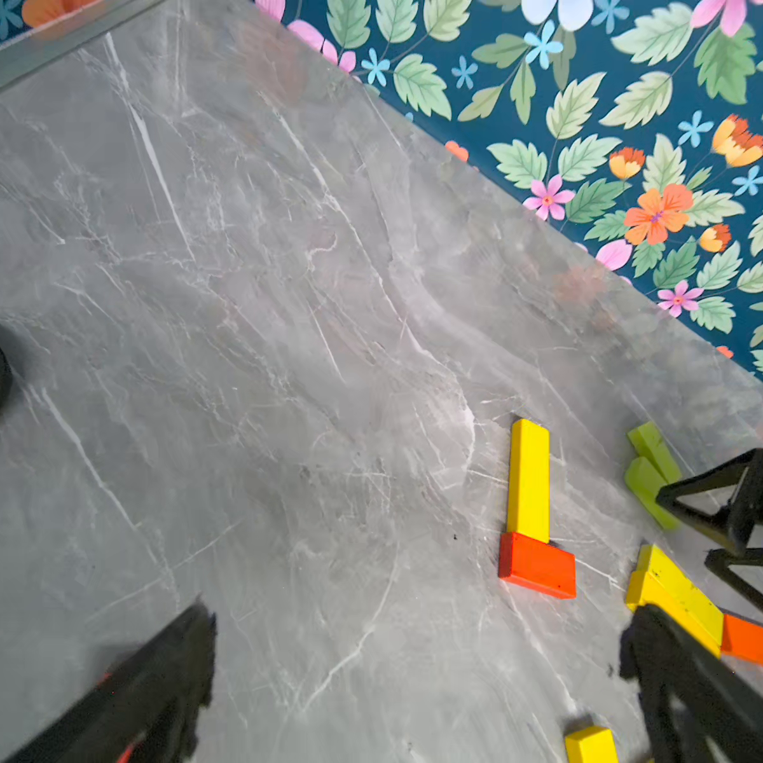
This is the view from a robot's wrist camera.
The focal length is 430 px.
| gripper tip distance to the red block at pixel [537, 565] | 229 mm. |
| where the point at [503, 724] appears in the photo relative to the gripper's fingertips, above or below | Below. |
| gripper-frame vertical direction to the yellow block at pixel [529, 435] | Down. |
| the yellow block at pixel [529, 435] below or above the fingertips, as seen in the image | Above. |
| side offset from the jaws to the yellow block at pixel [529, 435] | Right: 80 mm. |
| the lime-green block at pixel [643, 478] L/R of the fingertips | Right. |
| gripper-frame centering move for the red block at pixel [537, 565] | Right: 75 mm / down: 154 mm. |
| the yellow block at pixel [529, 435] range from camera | 349 mm. |
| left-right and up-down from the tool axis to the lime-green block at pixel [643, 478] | Right: 198 mm / down: 165 mm. |
